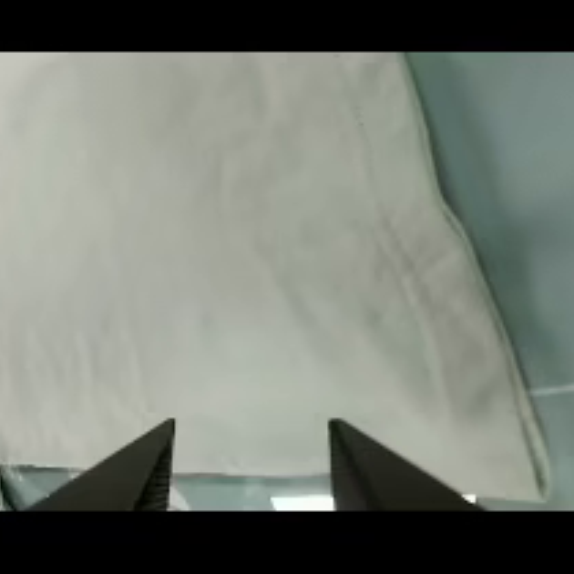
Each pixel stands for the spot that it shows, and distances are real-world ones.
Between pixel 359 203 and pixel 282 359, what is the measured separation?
0.070 meters

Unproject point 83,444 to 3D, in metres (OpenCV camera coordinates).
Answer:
(-0.118, 0.091, 0.354)

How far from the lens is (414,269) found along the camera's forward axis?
0.600 ft

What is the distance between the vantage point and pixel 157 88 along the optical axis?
0.222 metres

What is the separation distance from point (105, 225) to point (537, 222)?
17.9cm

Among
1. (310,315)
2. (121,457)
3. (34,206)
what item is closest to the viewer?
(121,457)

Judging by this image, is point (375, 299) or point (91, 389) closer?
point (375, 299)

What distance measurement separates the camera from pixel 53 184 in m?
0.283

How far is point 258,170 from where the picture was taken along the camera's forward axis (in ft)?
0.676

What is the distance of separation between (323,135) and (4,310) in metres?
0.255

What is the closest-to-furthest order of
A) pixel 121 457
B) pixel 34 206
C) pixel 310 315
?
pixel 121 457, pixel 310 315, pixel 34 206

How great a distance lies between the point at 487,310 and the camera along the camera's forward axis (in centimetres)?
17.3

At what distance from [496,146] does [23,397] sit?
331mm

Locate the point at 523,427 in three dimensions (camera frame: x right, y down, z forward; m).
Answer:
(0.066, 0.040, 0.179)

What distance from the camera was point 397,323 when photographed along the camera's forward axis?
19.3 cm

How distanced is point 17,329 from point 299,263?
222mm

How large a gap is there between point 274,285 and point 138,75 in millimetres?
90

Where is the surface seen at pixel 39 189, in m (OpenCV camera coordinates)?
(-0.117, -0.046, 0.292)

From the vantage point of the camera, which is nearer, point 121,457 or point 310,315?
point 121,457

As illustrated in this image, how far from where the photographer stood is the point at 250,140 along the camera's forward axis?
0.204 metres

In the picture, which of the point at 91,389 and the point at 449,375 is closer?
the point at 449,375

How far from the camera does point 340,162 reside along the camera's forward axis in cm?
18.6

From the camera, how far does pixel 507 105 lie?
153mm
